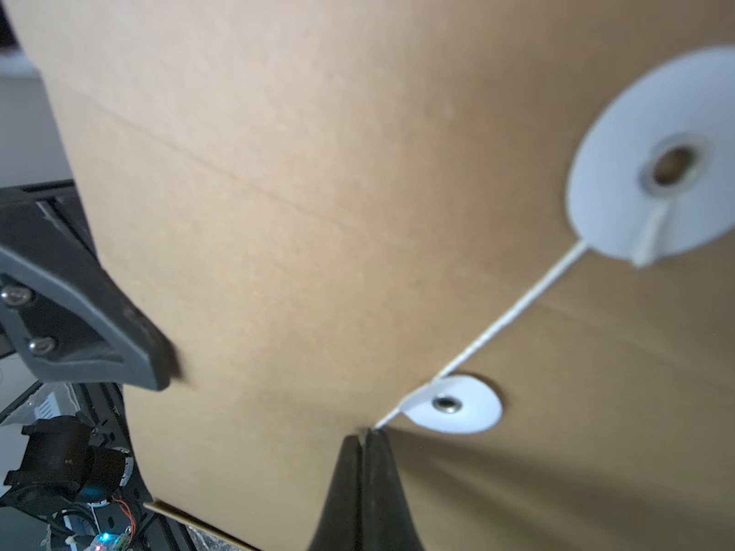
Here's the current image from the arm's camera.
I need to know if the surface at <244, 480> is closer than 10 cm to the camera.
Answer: no
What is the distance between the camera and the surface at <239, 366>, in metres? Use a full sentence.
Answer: The range from the camera to the surface at <239, 366> is 0.09 m.
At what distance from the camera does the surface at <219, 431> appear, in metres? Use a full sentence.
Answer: The surface at <219, 431> appears at a camera distance of 0.12 m.
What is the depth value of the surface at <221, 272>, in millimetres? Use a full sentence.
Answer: Along the camera's viewing axis, the surface at <221, 272> is 73 mm out.
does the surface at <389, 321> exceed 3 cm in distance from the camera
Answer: yes
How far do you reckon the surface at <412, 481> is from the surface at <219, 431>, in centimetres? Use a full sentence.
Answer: Going straight from the surface at <412, 481> to the surface at <219, 431> covers 7 cm.
